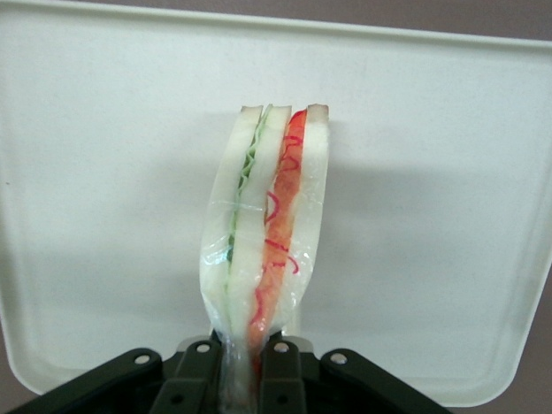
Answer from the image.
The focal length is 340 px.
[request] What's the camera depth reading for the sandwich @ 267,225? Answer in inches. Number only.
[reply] 5.4
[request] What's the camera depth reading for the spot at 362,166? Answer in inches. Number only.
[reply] 8.7
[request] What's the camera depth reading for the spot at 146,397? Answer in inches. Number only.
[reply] 4.1
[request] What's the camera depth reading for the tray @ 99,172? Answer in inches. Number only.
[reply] 8.6
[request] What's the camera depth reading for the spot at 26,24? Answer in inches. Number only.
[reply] 7.6
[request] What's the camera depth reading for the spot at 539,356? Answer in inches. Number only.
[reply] 10.6
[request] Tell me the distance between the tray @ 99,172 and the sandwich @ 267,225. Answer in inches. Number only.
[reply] 5.5
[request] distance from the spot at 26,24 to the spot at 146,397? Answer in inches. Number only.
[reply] 8.2
